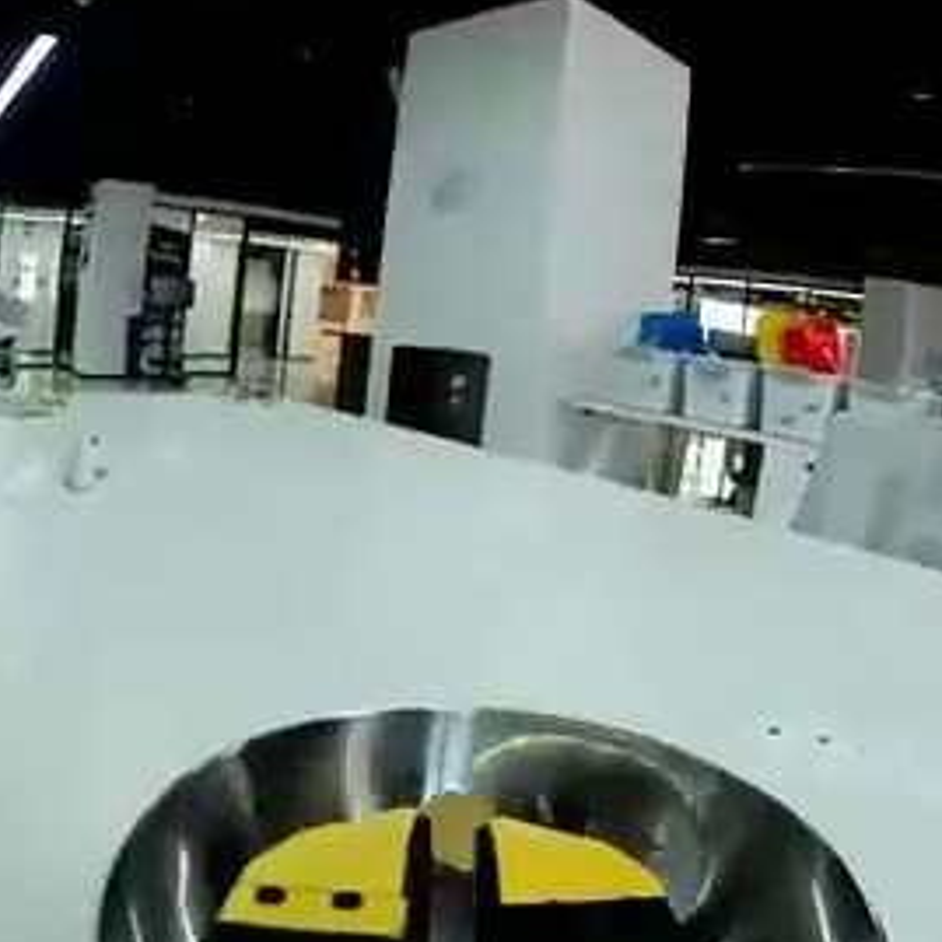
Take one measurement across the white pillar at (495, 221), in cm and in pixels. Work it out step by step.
Physical span ≈ 143.3 cm
Opposite edges: (388, 210), (677, 240)
Span in the image = √((677 − 388)² + (240 − 210)²) = 291 px
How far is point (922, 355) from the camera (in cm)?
692.9
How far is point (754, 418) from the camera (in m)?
2.386
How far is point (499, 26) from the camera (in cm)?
301.6
